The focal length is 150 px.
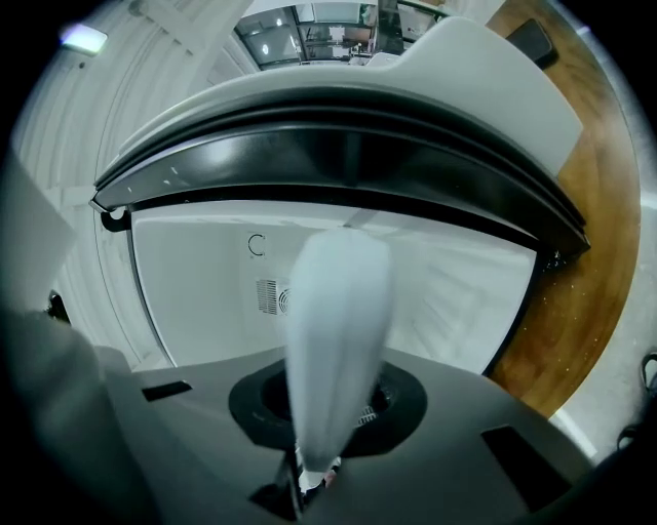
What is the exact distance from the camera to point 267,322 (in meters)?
0.372

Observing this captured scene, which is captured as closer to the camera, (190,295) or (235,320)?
(190,295)

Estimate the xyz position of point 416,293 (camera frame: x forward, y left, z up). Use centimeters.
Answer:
(28.0, -17.0, -6.5)

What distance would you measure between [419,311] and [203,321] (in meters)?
0.405

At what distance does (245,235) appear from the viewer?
1.032 feet

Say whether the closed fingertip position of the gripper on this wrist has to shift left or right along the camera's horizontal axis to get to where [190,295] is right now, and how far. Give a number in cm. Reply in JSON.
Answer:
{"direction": "left", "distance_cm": 22.1}

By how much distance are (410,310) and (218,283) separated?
0.395 metres

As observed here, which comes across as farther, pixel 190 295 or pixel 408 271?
pixel 408 271

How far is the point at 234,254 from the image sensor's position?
12.24 inches

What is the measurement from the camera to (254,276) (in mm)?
340

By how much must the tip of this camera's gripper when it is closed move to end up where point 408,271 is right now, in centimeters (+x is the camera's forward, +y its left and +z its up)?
(17.9, -16.0, 3.3)

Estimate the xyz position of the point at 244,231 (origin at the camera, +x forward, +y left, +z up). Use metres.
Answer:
(0.312, 0.186, 0.065)

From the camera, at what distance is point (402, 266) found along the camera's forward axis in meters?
0.287

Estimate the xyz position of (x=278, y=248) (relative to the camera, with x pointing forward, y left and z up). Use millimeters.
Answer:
(320, 109, 26)

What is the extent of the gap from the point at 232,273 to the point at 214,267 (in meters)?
0.060

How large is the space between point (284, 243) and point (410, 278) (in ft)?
0.868

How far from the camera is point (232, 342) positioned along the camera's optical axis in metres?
0.311

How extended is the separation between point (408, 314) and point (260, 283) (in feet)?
1.106

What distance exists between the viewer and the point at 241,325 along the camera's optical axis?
13.96 inches

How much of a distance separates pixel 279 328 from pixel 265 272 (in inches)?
6.16

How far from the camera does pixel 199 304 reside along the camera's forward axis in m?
0.220

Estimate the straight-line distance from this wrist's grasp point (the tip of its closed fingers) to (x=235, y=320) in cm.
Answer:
32.7

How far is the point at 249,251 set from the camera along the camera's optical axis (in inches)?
12.81
